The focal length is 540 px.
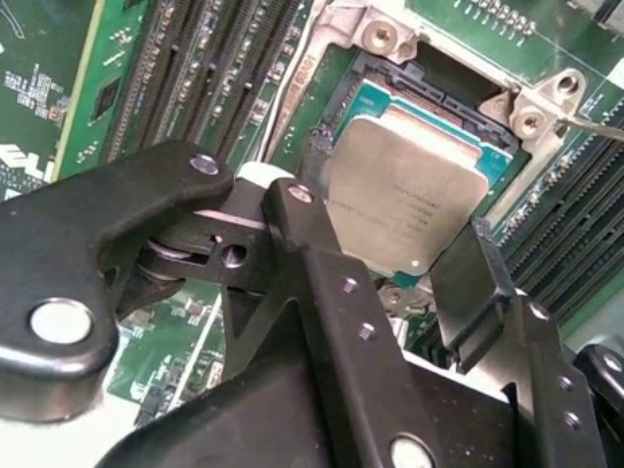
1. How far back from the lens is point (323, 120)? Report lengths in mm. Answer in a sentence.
The distance from the camera to point (323, 120) is 148 millimeters.
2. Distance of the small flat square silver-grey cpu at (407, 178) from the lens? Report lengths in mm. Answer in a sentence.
Judging by eye, the small flat square silver-grey cpu at (407, 178) is 141 millimeters from the camera.
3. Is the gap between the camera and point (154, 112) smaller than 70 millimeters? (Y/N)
N.
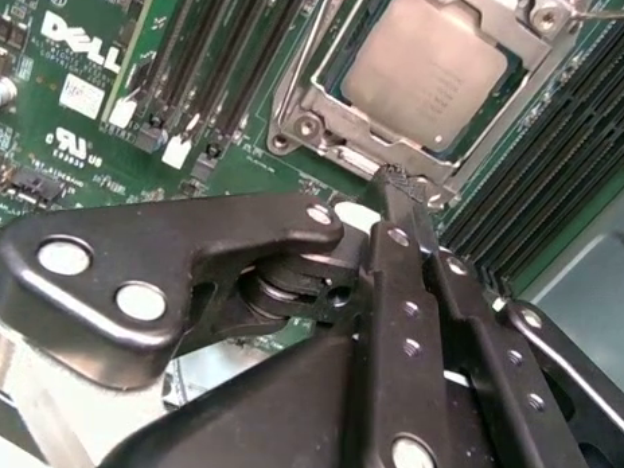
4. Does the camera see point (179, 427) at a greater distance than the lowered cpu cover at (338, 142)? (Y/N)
N.
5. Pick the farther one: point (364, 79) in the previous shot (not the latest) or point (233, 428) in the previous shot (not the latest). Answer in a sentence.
For point (364, 79) in the previous shot (not the latest) versus point (233, 428) in the previous shot (not the latest), the deeper object is point (364, 79) in the previous shot (not the latest).
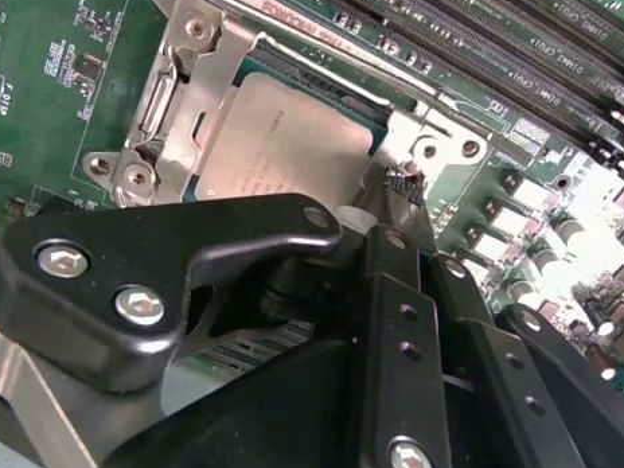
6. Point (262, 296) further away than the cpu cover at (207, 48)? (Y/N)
N.
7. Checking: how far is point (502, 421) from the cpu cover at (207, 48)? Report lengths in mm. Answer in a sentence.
From point (502, 421) to the cpu cover at (207, 48) it is 112 millimeters.
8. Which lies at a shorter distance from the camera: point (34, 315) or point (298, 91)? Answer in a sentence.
Of point (34, 315) and point (298, 91), the camera is closer to point (34, 315).
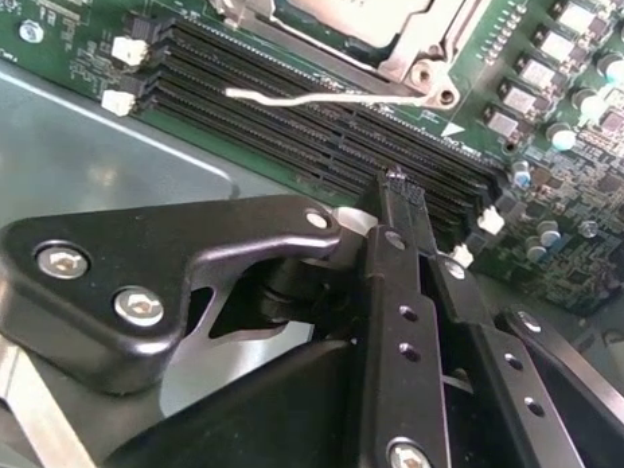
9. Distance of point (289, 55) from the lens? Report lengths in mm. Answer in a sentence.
Point (289, 55) sits 190 millimeters from the camera.
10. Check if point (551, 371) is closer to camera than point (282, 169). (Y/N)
Y.
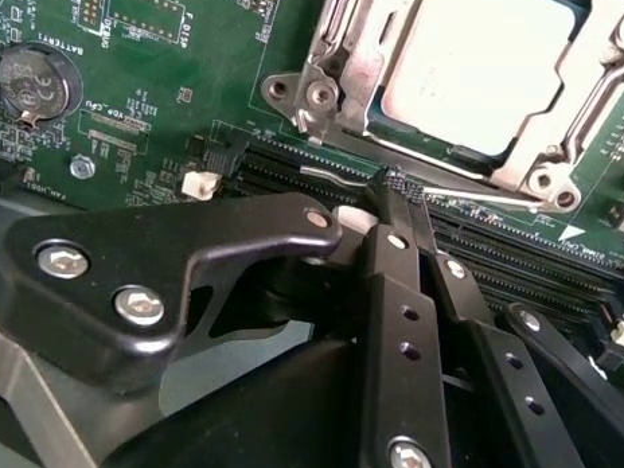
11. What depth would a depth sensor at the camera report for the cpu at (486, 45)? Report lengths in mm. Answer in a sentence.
Judging by eye, the cpu at (486, 45) is 134 millimeters from the camera.
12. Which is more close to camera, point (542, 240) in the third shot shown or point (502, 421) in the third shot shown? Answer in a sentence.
The nearer to the camera, of point (542, 240) in the third shot shown and point (502, 421) in the third shot shown, is point (502, 421) in the third shot shown.
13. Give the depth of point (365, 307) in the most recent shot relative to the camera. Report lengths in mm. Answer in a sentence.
Point (365, 307) in the most recent shot has a depth from the camera of 97 millimeters.
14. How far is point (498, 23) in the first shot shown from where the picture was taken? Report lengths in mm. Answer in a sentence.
The camera is separated from point (498, 23) in the first shot shown by 131 millimeters.
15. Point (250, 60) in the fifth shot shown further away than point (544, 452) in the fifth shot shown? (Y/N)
Y.
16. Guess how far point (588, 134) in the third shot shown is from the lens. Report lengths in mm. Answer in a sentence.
From where the picture was taken, point (588, 134) in the third shot shown is about 148 millimeters away.
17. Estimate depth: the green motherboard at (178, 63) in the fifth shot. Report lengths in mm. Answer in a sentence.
From the lens, the green motherboard at (178, 63) in the fifth shot is about 155 millimeters away.
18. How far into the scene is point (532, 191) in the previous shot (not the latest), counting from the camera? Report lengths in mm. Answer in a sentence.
Seen from the camera, point (532, 191) in the previous shot (not the latest) lies at a depth of 209 millimeters.
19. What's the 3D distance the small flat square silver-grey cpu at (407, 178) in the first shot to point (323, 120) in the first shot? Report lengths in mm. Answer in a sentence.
distance from the small flat square silver-grey cpu at (407, 178) in the first shot to point (323, 120) in the first shot is roughly 29 millimeters
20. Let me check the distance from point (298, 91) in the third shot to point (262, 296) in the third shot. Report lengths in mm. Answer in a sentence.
The segment joining point (298, 91) in the third shot and point (262, 296) in the third shot has a length of 59 millimeters.
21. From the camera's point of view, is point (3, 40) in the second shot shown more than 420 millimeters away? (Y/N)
N.
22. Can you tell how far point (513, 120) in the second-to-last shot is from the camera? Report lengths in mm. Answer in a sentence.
In camera coordinates, point (513, 120) in the second-to-last shot has a depth of 186 millimeters.
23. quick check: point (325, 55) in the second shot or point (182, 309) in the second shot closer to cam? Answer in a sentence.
Comparing point (325, 55) in the second shot with point (182, 309) in the second shot, the nearer to the camera is point (182, 309) in the second shot.
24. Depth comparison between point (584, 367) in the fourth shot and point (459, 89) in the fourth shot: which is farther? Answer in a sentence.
Measured from the camera, the farther of point (584, 367) in the fourth shot and point (459, 89) in the fourth shot is point (459, 89) in the fourth shot.
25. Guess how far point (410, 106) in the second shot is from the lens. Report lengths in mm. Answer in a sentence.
Seen from the camera, point (410, 106) in the second shot lies at a depth of 174 millimeters.
